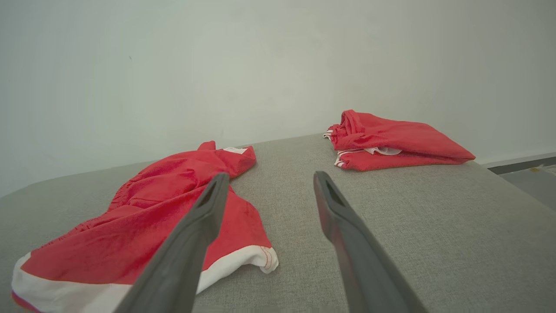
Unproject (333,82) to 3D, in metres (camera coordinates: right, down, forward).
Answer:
(0.159, -0.213, 0.612)

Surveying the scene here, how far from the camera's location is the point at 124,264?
0.216 meters

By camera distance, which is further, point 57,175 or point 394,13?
point 57,175

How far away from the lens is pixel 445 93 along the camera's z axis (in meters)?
0.639

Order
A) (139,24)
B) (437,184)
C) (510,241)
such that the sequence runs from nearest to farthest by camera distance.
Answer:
(510,241)
(437,184)
(139,24)

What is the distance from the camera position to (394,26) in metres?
0.554

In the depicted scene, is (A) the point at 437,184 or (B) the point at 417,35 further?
(B) the point at 417,35

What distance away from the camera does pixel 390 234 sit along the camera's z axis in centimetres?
23.2

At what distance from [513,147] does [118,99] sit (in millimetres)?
1324

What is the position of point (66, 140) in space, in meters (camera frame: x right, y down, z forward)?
(-0.671, -0.051, 0.649)

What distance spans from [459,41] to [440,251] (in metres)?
0.658

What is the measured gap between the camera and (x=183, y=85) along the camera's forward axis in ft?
1.947

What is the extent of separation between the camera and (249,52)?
0.565 m

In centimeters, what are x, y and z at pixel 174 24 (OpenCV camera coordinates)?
(-26.0, -33.3, 52.6)

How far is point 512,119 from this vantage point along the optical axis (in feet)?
2.251

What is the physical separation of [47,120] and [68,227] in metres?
0.547

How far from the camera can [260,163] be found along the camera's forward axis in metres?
0.399

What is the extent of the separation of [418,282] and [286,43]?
22.22 inches

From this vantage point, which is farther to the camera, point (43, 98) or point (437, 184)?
point (43, 98)

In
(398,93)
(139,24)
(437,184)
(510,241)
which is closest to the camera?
(510,241)

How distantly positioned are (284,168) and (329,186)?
0.280 m

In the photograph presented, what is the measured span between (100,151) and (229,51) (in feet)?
1.722

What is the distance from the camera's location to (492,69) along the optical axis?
2.013ft
